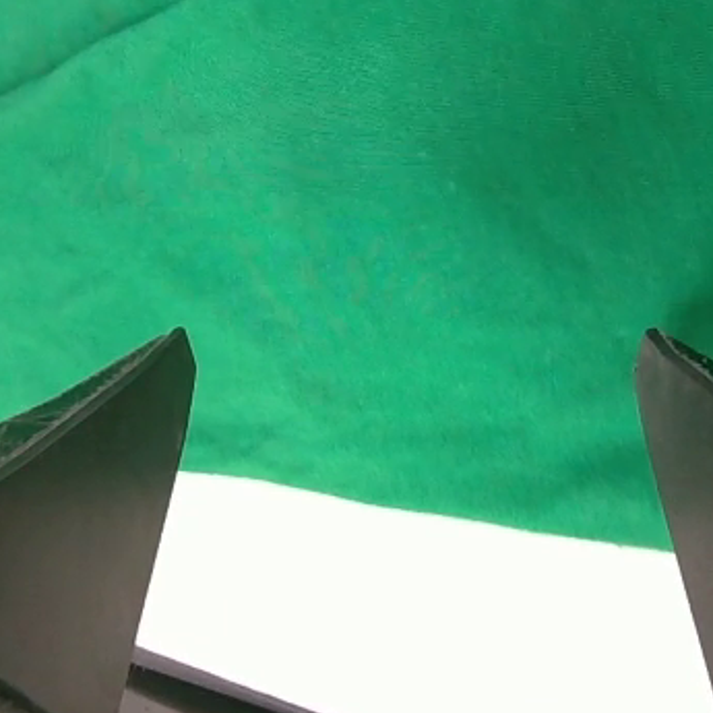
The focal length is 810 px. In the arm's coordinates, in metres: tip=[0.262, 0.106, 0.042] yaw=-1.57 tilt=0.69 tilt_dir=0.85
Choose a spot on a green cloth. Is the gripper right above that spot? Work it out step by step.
Green cloth: pixel (414, 73)
Where the gripper would land: (497, 280)
Gap right in the image ≈ -0.020 m
Gap up in the image ≈ 0.043 m
Image right, in the arm's axes = (cos(yaw), sin(yaw)) = (cos(-1.57), sin(-1.57)) = (0.001, -1.000)
Image up, in the arm's axes = (-sin(yaw), cos(yaw)) = (1.000, 0.001)
Move = gap right × image right + gap up × image up = -0.020 × (0.001, -1.000) + 0.043 × (1.000, 0.001) = (0.043, 0.020) m
Target = tip + move = (0.262, 0.106) + (0.043, 0.020) = (0.305, 0.126) m
Distance to move = √(0.043² + 0.020²) = 0.047 m
Lined up (within 0.02 m)? 0.047 ≥ 0.02, so no
